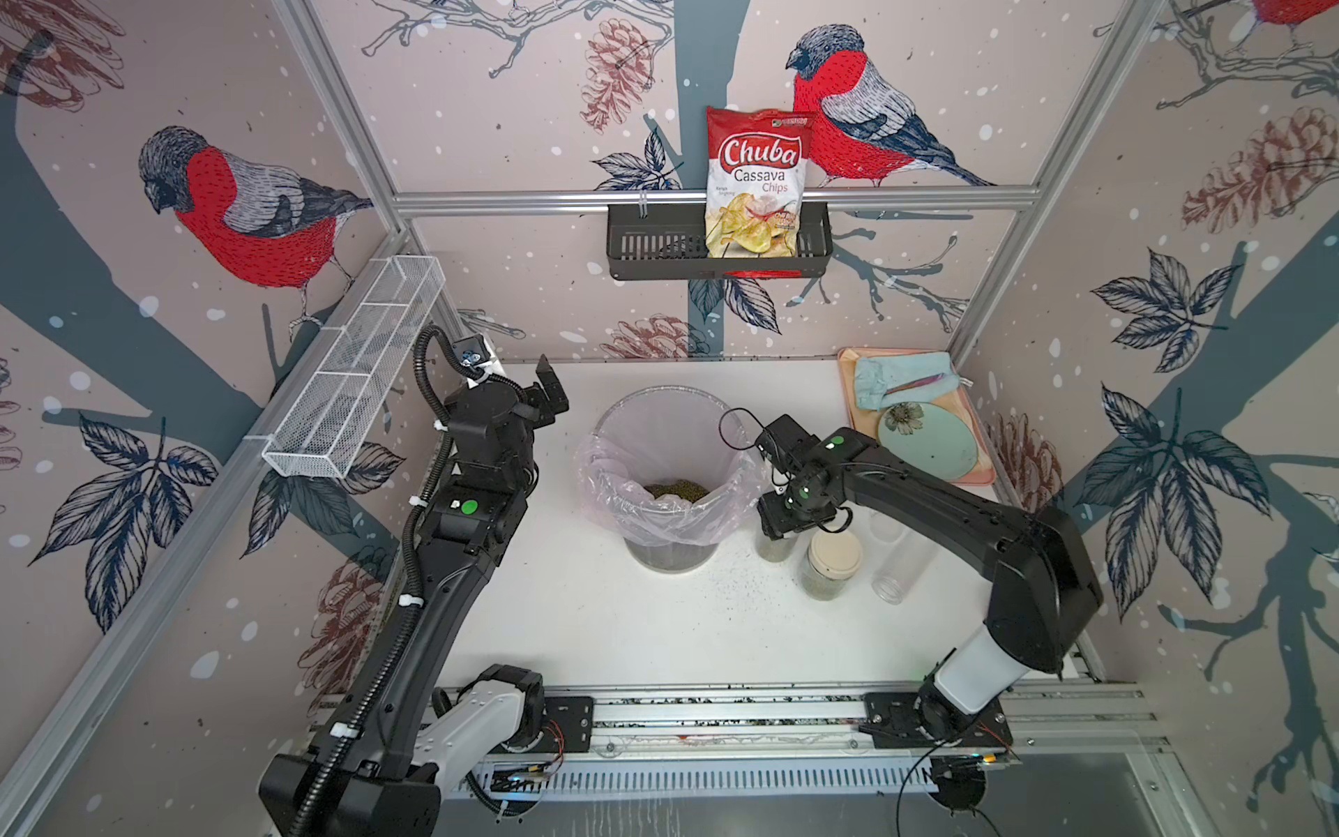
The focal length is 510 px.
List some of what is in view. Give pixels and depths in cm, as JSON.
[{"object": "teal folded cloth", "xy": [884, 379], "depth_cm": 118.5}, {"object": "mung beans in bin", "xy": [684, 489], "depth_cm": 99.7}, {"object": "mesh waste bin", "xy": [655, 559], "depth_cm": 86.0}, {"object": "red Chuba chips bag", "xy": [752, 208], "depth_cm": 89.0}, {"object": "iridescent pink utensil", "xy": [909, 384], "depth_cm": 120.4}, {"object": "white wire mesh shelf", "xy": [395, 296], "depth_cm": 92.4}]
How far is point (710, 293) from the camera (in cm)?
116.3
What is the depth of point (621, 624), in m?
0.85
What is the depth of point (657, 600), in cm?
88.0
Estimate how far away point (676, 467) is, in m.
0.94
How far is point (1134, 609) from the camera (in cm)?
78.7
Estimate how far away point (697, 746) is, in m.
0.73
